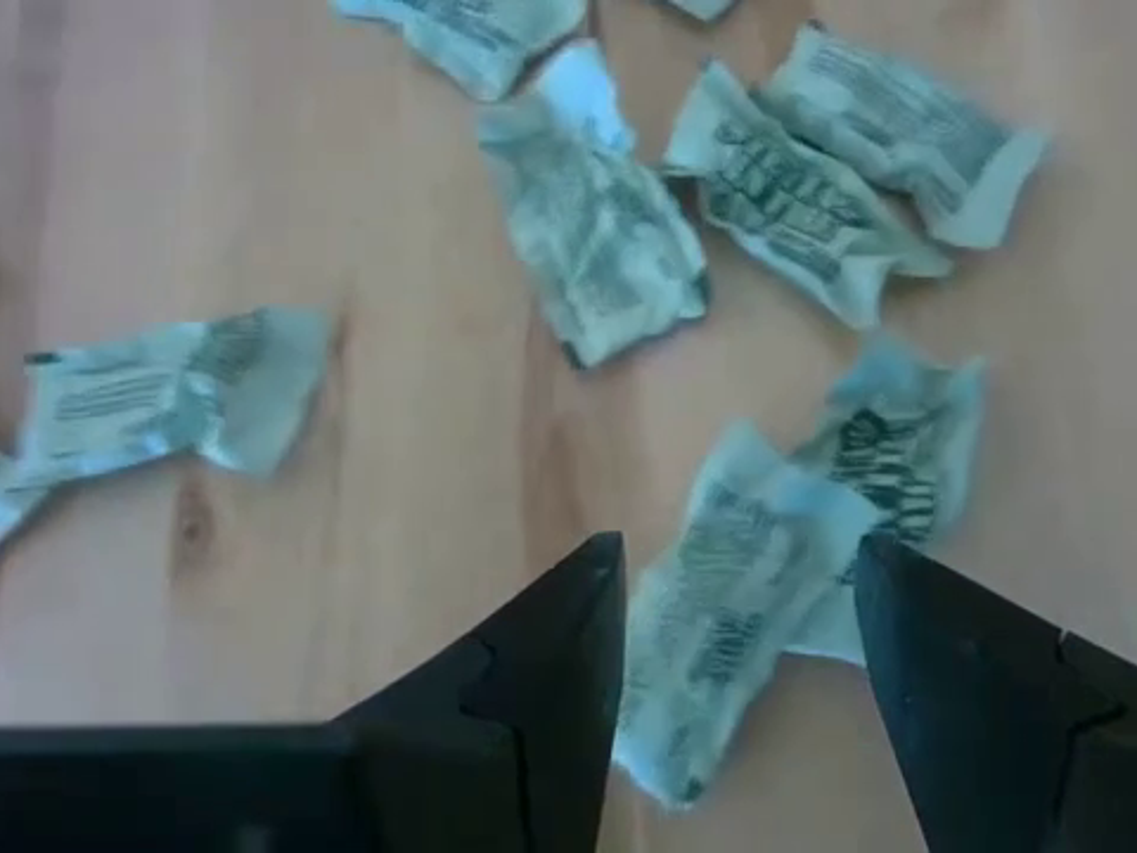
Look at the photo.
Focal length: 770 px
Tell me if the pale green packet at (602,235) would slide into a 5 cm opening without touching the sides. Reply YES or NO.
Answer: YES
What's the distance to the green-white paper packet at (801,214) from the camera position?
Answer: Roughly 13.6 cm.
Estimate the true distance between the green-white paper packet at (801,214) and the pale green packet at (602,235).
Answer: Roughly 3.6 cm in a straight line.
